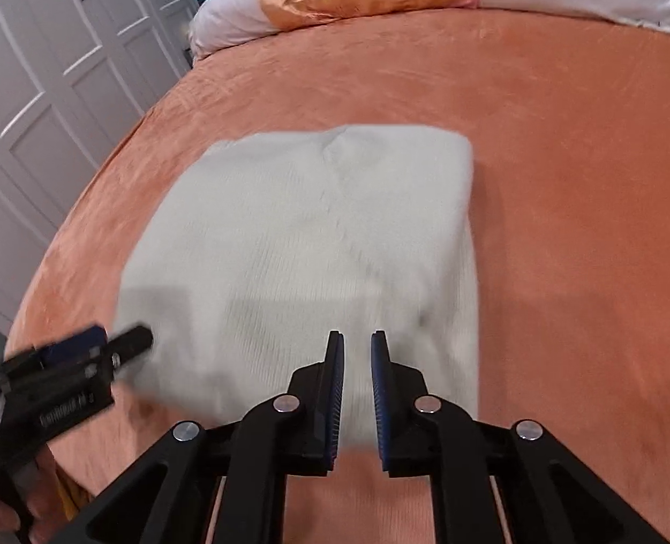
For my depth test, please say which of pixel (480, 105) and pixel (211, 101) is the farther object.
a) pixel (480, 105) b) pixel (211, 101)
b

What's the depth to pixel (207, 457)?
a) 0.240 m b) 0.104 m c) 0.069 m d) 0.158 m
c

camera-to-pixel (524, 340) minus camera-to-pixel (389, 521)?
a) 0.078 m b) 0.032 m c) 0.122 m d) 0.049 m
b

